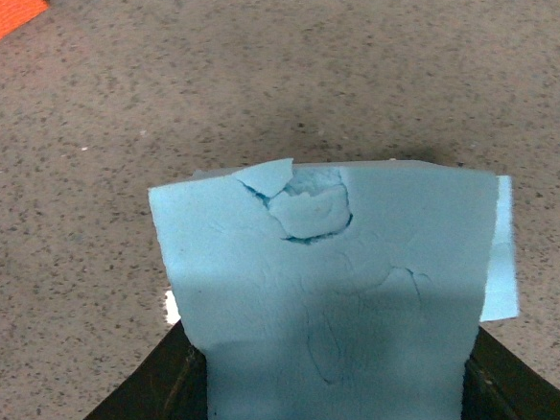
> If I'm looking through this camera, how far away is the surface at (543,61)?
approximately 21.1 centimeters
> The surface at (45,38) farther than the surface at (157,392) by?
approximately 14.3 centimeters
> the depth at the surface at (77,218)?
approximately 20.2 centimeters
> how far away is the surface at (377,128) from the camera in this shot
approximately 20.8 centimeters
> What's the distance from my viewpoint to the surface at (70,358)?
approximately 20.2 centimeters
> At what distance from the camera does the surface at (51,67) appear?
approximately 20.5 centimeters
